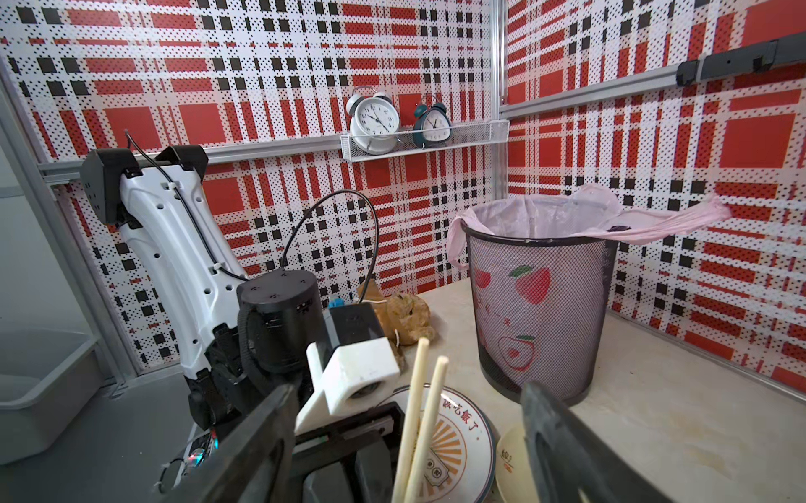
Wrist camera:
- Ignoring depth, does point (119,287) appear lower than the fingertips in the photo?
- no
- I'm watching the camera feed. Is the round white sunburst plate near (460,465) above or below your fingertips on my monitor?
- below
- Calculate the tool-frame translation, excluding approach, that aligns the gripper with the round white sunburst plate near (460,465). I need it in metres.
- right by 0.070 meters, down by 0.318 meters
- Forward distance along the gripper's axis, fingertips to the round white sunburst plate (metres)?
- 0.151 meters
